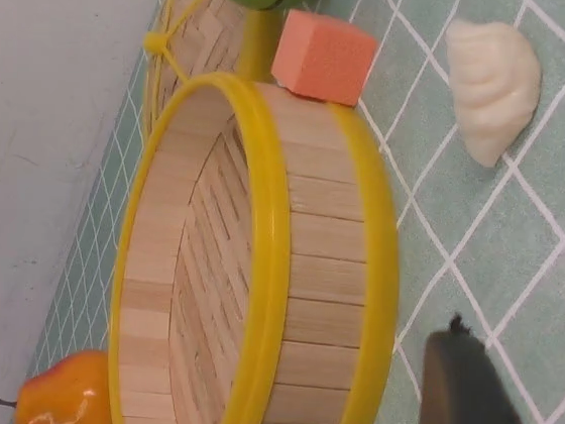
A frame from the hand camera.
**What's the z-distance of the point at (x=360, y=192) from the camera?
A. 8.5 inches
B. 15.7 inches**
B.

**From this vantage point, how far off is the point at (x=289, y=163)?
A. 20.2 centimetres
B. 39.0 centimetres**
B.

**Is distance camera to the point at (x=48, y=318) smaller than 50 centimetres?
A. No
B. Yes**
A.

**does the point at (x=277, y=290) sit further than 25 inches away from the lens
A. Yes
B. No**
B.

